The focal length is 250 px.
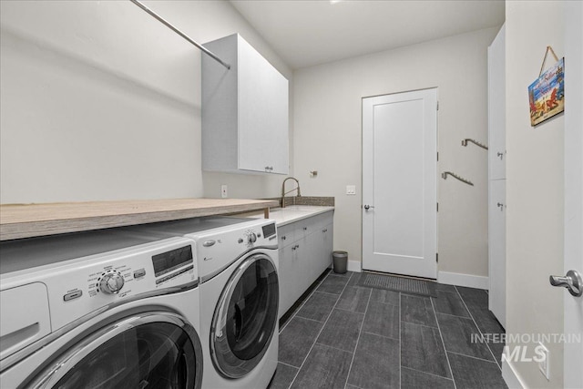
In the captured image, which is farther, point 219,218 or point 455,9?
point 455,9

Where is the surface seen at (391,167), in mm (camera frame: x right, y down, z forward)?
(1241, -340, 3057)

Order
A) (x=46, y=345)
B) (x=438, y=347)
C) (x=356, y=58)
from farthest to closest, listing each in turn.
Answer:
(x=356, y=58) → (x=438, y=347) → (x=46, y=345)

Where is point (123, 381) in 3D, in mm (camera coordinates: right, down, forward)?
(-464, 516, 679)

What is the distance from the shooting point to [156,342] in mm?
749

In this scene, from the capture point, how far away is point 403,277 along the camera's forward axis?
3.00m

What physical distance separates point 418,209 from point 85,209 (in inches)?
121

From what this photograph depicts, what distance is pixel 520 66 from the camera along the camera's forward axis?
4.07ft

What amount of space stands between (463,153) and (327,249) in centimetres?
190

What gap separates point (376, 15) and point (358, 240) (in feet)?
8.27

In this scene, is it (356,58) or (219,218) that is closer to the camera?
(219,218)

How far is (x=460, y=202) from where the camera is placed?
277 centimetres

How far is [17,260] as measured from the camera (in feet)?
1.93

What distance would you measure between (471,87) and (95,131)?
3463 mm

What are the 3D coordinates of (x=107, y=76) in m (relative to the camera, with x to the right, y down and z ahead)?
(-1.03, -0.66, 1.37)

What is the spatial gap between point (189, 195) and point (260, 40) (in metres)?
2.06

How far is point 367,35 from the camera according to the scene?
2797 mm

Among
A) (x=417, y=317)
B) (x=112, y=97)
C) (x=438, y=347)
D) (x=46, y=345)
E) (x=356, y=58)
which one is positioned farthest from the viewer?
(x=356, y=58)

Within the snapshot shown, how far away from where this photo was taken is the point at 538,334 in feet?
3.56

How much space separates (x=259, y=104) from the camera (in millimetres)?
2088

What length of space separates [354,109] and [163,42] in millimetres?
2326

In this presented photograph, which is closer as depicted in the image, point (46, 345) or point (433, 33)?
point (46, 345)

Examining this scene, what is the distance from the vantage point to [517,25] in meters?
1.28
